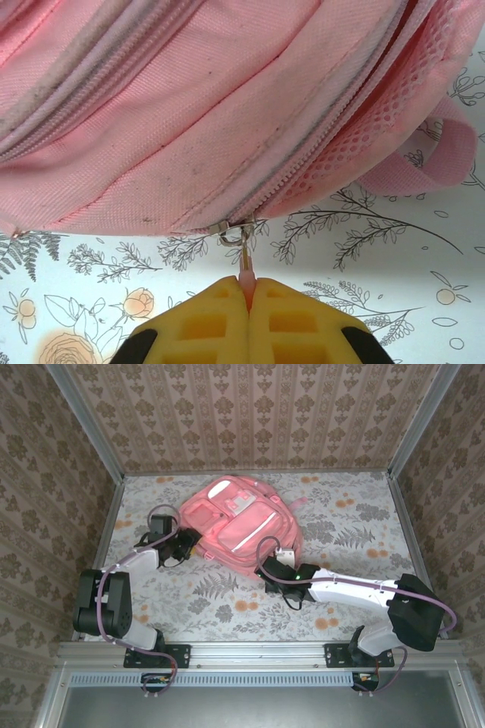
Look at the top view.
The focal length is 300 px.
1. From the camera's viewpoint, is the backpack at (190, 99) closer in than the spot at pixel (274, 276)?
yes
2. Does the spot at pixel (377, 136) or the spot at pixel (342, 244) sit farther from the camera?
the spot at pixel (342, 244)
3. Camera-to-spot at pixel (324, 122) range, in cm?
9.5cm
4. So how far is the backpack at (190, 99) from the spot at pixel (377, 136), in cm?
7.2cm
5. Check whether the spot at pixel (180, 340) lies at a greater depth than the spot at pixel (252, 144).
no
